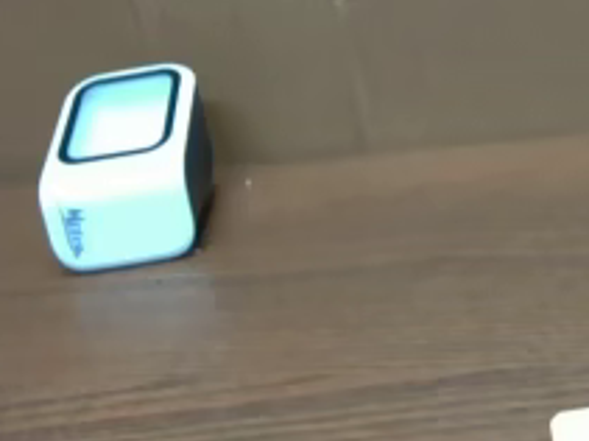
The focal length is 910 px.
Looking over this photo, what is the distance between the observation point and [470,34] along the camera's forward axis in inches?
23.34

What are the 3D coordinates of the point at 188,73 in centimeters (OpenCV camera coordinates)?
(-6.8, -9.8, 61.4)

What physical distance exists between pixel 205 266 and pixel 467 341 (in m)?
0.19

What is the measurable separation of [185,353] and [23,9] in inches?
13.15

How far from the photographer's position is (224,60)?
658 millimetres

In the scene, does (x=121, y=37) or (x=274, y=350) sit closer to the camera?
(x=274, y=350)

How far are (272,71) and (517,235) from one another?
23.5cm

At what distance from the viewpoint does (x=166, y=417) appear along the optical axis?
0.44m

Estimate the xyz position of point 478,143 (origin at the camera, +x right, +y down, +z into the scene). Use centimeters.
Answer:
(13.0, -5.4, 62.4)

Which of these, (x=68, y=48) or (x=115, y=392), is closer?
(x=115, y=392)

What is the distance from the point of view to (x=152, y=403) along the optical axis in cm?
44.8

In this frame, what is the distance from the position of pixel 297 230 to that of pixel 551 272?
172 millimetres

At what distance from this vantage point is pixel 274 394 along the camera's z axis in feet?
1.41

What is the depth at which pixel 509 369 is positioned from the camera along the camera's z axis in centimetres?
40.3

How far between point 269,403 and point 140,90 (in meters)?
0.27

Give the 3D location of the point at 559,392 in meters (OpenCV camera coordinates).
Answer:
(0.114, 0.074, 0.381)

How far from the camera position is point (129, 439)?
429 mm

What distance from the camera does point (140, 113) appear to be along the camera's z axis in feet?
1.95

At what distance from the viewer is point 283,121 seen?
669 millimetres
